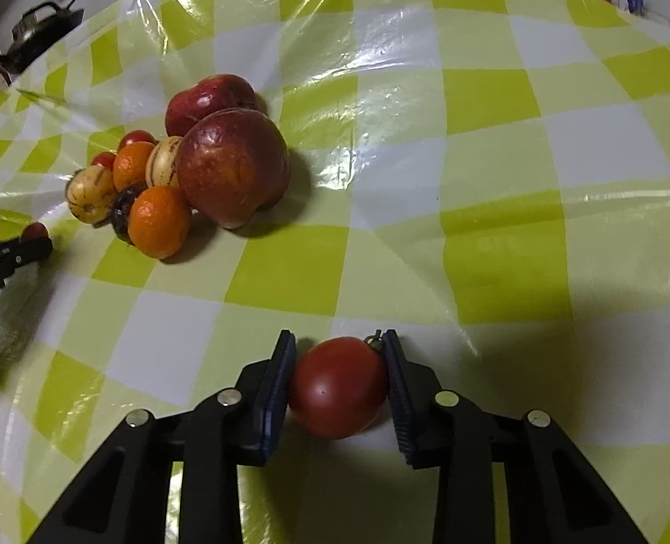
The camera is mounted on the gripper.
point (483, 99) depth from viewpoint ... 15 centimetres
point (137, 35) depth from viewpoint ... 18 centimetres
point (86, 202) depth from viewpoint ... 17 centimetres
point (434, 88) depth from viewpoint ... 16 centimetres
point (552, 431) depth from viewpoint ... 6 centimetres
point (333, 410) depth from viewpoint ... 9 centimetres
